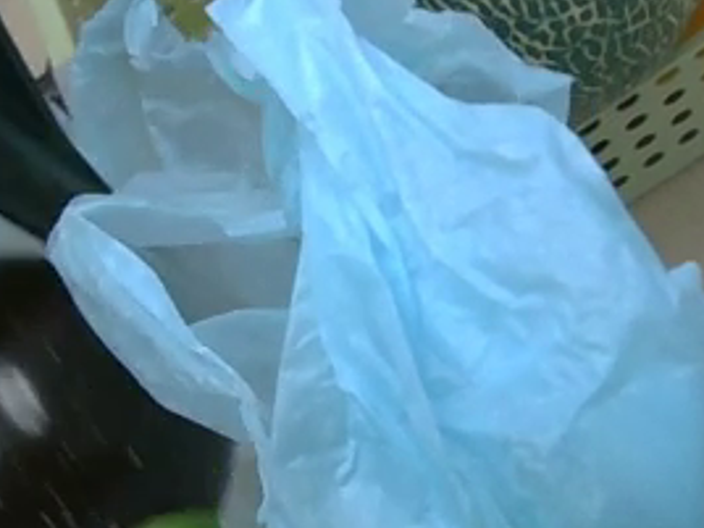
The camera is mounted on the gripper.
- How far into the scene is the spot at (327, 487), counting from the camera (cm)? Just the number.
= 8.8
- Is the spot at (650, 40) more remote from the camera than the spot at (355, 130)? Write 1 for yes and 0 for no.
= 1
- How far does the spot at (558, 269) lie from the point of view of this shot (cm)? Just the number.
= 8.3
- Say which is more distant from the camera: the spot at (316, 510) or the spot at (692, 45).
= spot at (692, 45)
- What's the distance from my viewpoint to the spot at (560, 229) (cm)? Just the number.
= 8.5
